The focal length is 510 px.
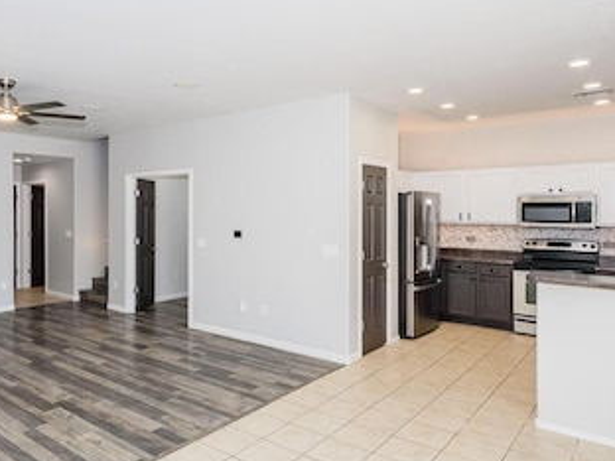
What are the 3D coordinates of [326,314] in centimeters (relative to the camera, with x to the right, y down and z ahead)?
(14, 87, 546)

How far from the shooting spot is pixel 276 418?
3871 millimetres

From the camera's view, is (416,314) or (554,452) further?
(416,314)

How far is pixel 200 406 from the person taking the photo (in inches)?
157

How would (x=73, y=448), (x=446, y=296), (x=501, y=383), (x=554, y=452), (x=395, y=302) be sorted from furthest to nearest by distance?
1. (x=446, y=296)
2. (x=395, y=302)
3. (x=501, y=383)
4. (x=554, y=452)
5. (x=73, y=448)

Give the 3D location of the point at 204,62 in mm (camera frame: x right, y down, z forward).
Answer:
(-849, -1349, 3955)

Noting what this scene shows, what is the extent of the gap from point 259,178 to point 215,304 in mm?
1711

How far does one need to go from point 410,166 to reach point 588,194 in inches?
94.4

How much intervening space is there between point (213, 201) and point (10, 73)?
285cm

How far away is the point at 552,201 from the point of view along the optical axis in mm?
7037

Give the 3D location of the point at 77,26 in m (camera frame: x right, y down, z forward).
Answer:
(-1.50, -1.33, 3.05)

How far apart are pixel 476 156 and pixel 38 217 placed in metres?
7.53

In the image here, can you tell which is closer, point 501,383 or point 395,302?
point 501,383

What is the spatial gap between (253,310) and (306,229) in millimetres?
1221

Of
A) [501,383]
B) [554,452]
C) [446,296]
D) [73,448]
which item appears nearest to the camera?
[73,448]

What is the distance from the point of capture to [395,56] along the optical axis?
4.10 meters

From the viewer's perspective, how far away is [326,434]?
3.67m

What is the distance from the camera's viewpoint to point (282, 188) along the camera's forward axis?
570 centimetres

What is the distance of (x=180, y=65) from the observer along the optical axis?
4.02m

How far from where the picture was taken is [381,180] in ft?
19.9

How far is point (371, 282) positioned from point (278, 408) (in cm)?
212

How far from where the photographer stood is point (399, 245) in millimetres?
6447

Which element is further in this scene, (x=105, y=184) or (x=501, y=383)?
(x=105, y=184)
